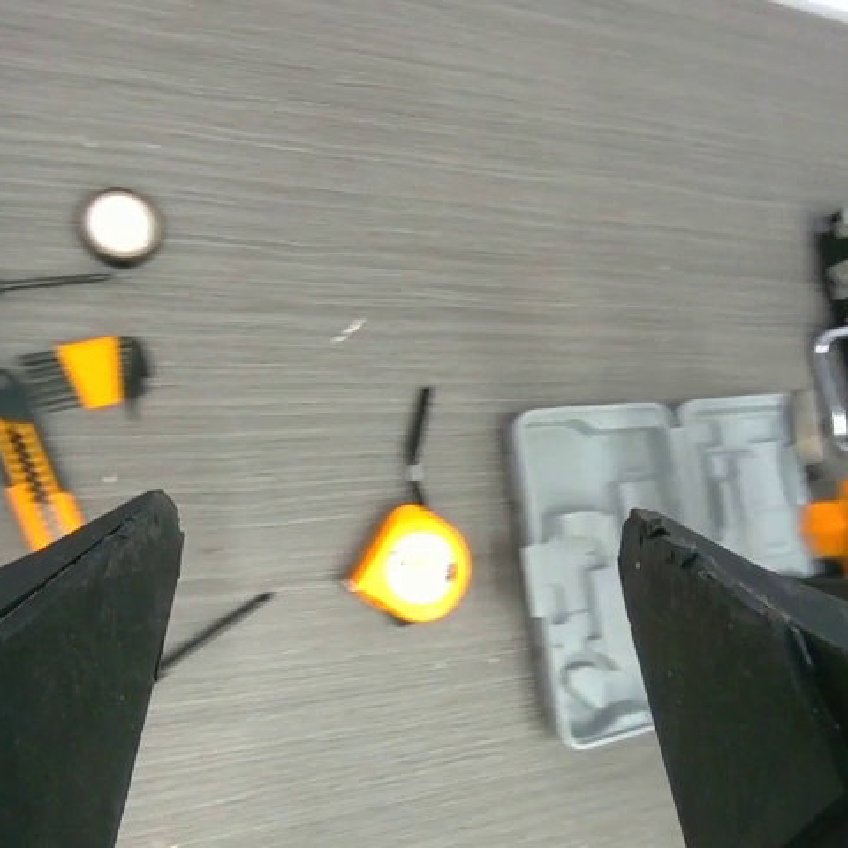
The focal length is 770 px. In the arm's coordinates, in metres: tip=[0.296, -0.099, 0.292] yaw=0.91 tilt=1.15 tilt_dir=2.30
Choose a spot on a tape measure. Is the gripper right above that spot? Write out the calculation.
Tape measure: pixel (412, 575)
Going straight down, the gripper lands at: (205, 577)
Gap right in the image ~ 0.109 m
Gap up in the image ~ 0.003 m
Image right, in the arm's axes = (cos(yaw), sin(yaw)) = (cos(0.91), sin(0.91)) = (0.614, 0.790)
Image up, in the arm's axes = (-sin(yaw), cos(yaw)) = (-0.790, 0.614)
Move = gap right * image right + gap up * image up = 0.109 * (0.614, 0.790) + 0.003 * (-0.790, 0.614) = (0.065, 0.088) m
Target = tip + move = (0.296, -0.099) + (0.065, 0.088) = (0.361, -0.011) m
Length of the move = sqrt(0.065**2 + 0.088**2) = 0.109 m
Lined up (within 0.02 m)? 0.109 >= 0.02, so no
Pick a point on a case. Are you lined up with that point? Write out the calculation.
Case: pixel (693, 463)
Going straight down, the gripper lands at: (205, 577)
Gap right in the image ~ 0.323 m
Gap up in the image ~ 0.084 m
Image right, in the arm's axes = (cos(yaw), sin(yaw)) = (cos(0.91), sin(0.91)) = (0.614, 0.790)
Image up, in the arm's axes = (-sin(yaw), cos(yaw)) = (-0.790, 0.614)
Move = gap right * image right + gap up * image up = 0.323 * (0.614, 0.790) + 0.084 * (-0.790, 0.614) = (0.132, 0.307) m
Target = tip + move = (0.296, -0.099) + (0.132, 0.307) = (0.428, 0.208) m
Length of the move = sqrt(0.132**2 + 0.307**2) = 0.334 m
Lined up (within 0.02 m)? 0.334 >= 0.02, so no
